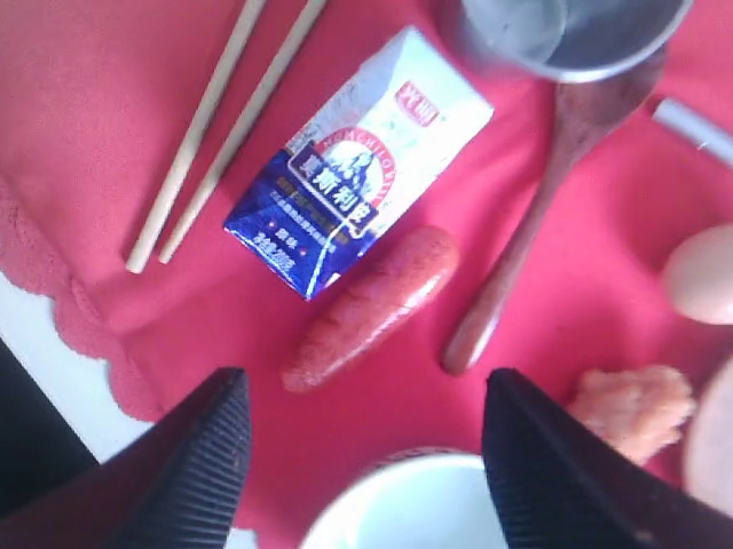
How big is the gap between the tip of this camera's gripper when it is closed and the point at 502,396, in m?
0.029

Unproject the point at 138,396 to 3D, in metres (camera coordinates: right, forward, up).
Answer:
(-0.105, 0.264, -0.067)

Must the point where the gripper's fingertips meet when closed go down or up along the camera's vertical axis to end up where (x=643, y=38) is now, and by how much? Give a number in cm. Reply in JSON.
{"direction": "up", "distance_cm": 10.2}

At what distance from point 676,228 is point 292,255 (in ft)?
0.594

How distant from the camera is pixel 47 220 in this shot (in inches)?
9.93

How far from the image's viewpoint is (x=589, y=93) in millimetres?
248

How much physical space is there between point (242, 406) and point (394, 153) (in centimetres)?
12.2

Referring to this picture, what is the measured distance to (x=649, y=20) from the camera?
18.6 cm

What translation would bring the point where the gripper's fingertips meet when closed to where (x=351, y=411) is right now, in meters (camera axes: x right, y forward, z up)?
(-0.008, 0.148, -0.042)

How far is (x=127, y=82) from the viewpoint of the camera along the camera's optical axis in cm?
24.7

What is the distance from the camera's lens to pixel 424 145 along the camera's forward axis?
8.21 inches

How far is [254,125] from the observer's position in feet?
0.829

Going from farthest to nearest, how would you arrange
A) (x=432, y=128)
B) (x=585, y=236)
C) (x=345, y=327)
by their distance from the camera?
1. (x=585, y=236)
2. (x=345, y=327)
3. (x=432, y=128)

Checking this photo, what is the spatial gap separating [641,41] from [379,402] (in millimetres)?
182

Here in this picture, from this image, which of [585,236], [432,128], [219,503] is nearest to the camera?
[219,503]

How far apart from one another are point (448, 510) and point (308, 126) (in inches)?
7.41

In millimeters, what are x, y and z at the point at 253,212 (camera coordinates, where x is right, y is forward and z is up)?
(-41, 209, 15)

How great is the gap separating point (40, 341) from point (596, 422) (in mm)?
252

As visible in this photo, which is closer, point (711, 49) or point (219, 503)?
point (219, 503)

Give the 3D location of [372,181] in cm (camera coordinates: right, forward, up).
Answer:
(0.3, 20.8, 2.6)

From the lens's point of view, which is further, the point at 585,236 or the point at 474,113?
the point at 585,236

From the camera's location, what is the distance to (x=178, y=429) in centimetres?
8.9

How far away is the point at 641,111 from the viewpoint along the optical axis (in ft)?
0.847

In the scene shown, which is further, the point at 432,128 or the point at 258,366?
the point at 258,366

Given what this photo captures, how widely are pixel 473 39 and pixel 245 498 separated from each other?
0.749 feet

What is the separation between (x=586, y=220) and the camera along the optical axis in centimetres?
26.3

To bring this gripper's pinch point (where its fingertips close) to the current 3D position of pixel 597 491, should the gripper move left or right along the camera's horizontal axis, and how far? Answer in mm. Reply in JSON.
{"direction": "right", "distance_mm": 28}
